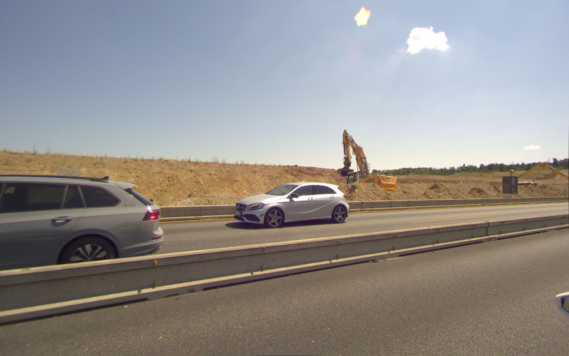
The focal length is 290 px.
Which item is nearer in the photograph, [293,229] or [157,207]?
[157,207]

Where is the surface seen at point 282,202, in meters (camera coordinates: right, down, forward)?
(-0.13, 0.72, 9.63)

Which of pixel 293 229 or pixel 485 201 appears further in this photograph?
pixel 485 201

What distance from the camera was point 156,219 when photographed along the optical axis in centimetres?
457

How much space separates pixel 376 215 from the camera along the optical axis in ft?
41.8

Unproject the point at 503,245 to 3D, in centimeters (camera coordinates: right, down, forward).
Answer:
(518, 149, 697)

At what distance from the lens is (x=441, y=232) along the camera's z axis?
6.92 metres

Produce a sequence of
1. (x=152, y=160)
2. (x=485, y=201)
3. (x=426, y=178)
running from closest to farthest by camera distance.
(x=485, y=201)
(x=152, y=160)
(x=426, y=178)

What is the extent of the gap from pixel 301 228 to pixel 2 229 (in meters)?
6.64

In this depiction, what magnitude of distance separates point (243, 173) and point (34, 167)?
23298 millimetres

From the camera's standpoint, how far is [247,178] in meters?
41.5

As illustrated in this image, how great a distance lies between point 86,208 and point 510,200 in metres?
28.8

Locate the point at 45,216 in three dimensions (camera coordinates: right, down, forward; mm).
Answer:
(-3269, 474, 3961)

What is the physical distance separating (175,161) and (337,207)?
33533 millimetres

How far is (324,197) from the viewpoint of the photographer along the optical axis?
10298mm

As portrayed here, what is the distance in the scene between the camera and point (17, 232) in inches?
146

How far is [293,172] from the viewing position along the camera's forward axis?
154 ft

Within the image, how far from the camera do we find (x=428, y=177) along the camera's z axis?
65258 millimetres

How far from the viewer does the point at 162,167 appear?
37674 millimetres

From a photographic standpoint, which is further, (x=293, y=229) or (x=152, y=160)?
(x=152, y=160)

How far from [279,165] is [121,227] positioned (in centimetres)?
4366

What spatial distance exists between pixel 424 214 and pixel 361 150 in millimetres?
20207

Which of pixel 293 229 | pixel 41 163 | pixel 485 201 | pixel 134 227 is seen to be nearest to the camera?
pixel 134 227
